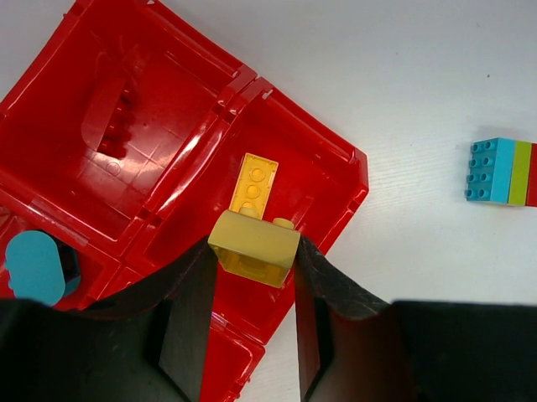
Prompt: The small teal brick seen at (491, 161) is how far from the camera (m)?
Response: 0.317 m or so.

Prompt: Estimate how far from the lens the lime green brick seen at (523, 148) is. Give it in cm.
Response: About 31.9 cm.

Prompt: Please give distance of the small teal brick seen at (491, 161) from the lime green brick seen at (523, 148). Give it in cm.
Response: I get 3.5 cm.

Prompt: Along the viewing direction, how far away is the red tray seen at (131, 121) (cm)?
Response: That's 29.1 cm.

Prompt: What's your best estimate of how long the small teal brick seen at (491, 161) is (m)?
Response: It's about 0.061 m long.

